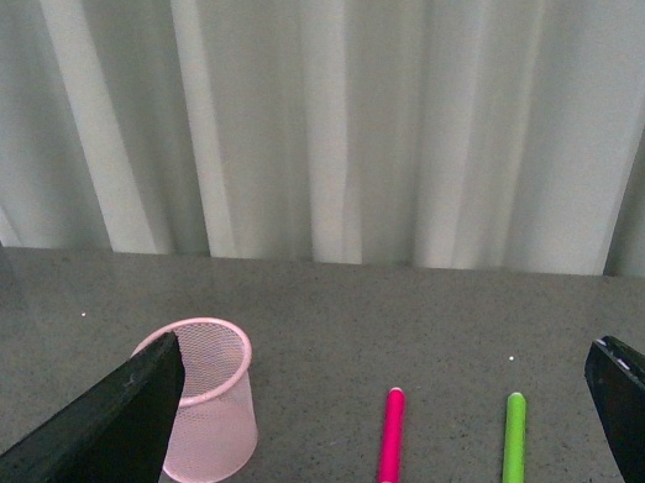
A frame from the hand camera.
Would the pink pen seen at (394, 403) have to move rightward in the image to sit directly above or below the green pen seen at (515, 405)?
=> yes
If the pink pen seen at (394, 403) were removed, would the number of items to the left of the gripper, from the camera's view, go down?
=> no
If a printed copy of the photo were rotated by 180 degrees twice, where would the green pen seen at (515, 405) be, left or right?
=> right
